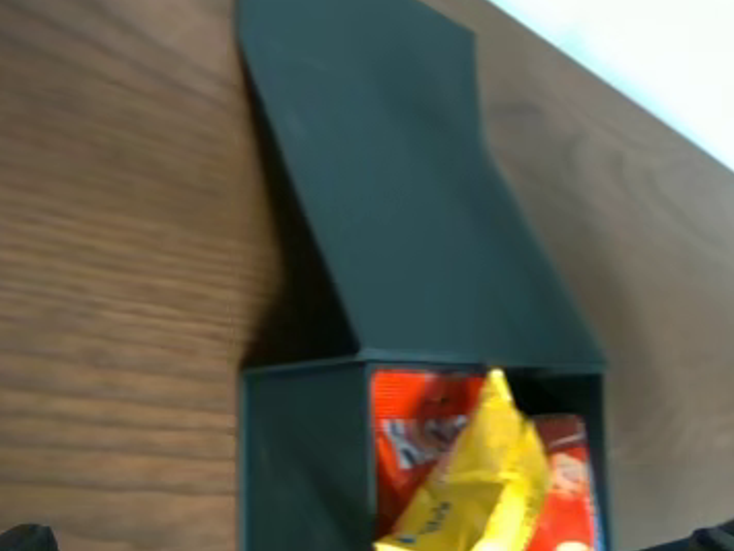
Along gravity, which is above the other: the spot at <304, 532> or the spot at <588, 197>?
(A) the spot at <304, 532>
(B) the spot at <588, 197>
A

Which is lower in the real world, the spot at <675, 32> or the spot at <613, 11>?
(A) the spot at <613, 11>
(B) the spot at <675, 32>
A

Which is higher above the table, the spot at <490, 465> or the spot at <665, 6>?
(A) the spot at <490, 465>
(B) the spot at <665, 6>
A

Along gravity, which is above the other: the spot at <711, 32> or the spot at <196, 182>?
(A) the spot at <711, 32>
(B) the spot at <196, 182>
A

